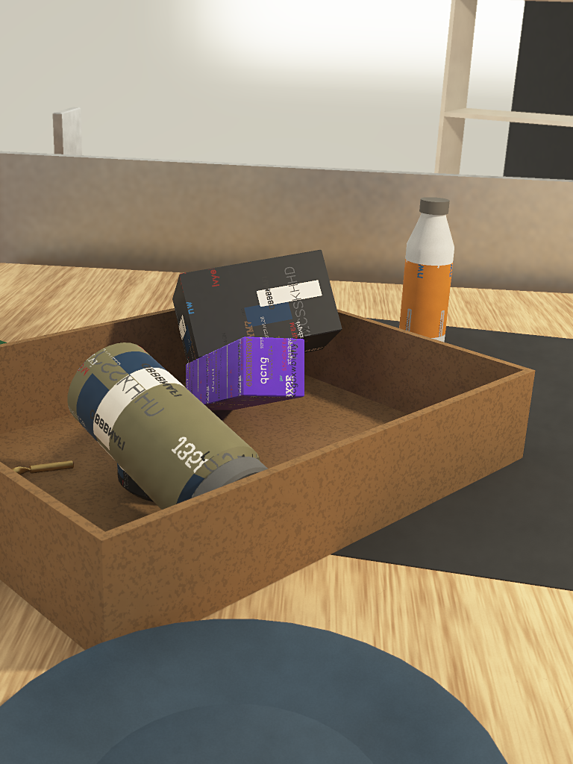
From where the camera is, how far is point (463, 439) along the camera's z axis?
0.680 metres

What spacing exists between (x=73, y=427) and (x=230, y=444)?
247mm

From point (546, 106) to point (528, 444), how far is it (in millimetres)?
5115

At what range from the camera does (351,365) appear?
0.859 metres

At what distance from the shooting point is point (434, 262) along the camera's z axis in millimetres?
964

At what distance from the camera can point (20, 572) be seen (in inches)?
21.10

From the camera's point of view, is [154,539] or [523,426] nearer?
[154,539]

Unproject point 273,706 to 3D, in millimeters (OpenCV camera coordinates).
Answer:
(-6, 159, 460)

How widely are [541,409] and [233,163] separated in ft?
2.018

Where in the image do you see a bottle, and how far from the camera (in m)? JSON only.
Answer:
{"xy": [428, 271], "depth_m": 0.968}

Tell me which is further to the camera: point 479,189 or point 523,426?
point 479,189

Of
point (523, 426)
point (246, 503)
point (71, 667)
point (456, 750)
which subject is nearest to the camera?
point (456, 750)

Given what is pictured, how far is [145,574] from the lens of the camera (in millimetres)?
489

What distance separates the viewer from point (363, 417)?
81.1 centimetres

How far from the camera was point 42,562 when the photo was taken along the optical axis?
512mm

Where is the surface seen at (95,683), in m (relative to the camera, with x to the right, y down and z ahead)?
(-0.093, 0.147, 0.455)

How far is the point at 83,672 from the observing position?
0.459m

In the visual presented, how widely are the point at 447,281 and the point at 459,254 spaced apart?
33.3cm
